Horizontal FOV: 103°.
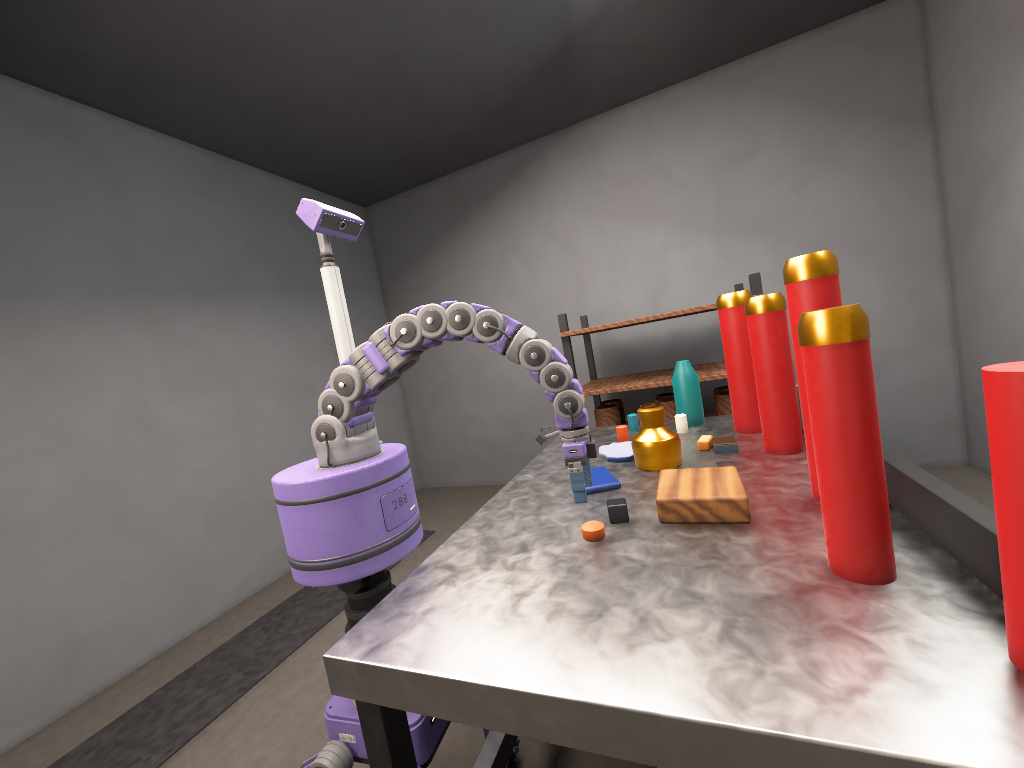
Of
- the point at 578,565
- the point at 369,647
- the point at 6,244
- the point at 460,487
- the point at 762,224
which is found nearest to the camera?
the point at 369,647

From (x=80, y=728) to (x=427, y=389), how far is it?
9.879 feet

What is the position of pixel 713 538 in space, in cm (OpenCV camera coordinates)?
(44.0, 33.8, 89.2)

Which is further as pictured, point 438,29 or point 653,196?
point 653,196

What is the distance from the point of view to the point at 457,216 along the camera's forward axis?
3.829m

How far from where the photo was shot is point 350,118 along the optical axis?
2747 mm

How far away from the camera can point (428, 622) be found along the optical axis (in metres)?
0.777

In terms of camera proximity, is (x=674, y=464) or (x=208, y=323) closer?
(x=674, y=464)

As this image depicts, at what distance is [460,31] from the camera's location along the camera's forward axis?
2190mm

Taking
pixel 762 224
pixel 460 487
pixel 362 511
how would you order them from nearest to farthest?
pixel 362 511 → pixel 762 224 → pixel 460 487

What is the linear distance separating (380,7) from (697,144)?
7.451 feet

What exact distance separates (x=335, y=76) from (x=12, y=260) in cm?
183.1

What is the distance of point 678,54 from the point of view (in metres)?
2.697

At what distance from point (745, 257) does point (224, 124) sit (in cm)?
363.6

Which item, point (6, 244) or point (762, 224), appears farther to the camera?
point (762, 224)

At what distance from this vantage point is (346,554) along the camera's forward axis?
3.134 feet

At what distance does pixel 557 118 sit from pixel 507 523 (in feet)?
10.586

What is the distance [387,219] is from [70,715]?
3965 mm

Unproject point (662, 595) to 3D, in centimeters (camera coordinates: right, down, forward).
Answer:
(27.1, 38.0, 73.4)

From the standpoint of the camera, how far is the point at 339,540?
951mm

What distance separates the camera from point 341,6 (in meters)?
1.921

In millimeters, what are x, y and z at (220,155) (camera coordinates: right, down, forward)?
(-2061, -1615, 2885)

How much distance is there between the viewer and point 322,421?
40.09 inches
